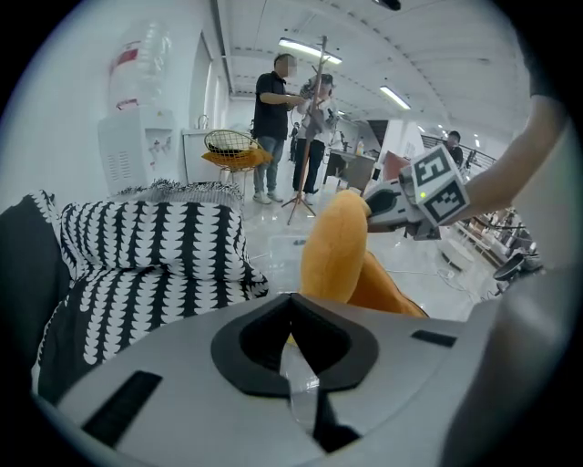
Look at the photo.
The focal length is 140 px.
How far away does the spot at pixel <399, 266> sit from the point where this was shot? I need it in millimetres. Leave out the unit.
989

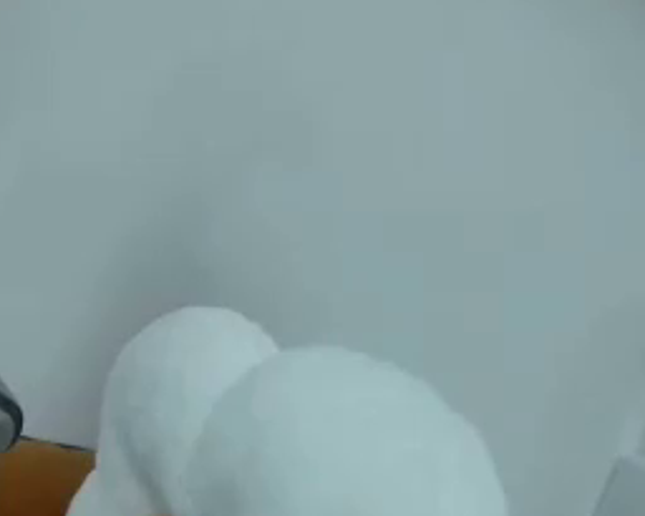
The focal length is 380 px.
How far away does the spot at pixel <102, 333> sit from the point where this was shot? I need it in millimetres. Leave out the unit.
660

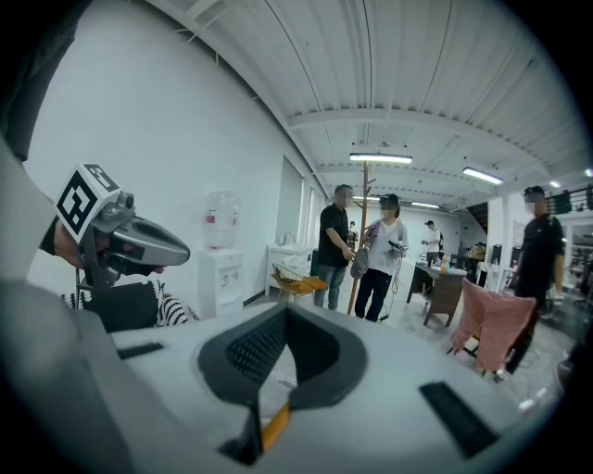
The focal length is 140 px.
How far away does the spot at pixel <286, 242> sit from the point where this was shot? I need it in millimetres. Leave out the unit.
2484

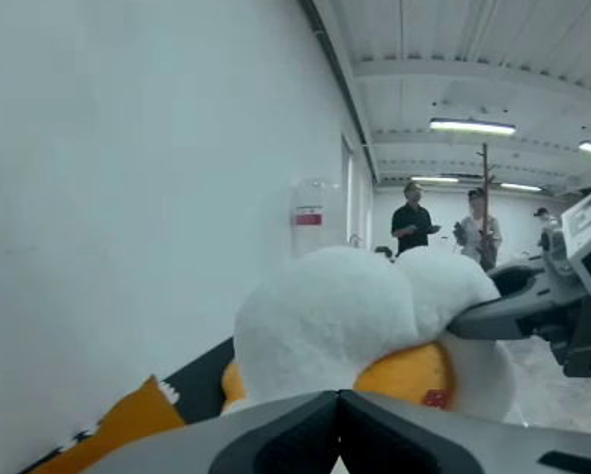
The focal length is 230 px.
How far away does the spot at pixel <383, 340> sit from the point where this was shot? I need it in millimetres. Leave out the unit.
140

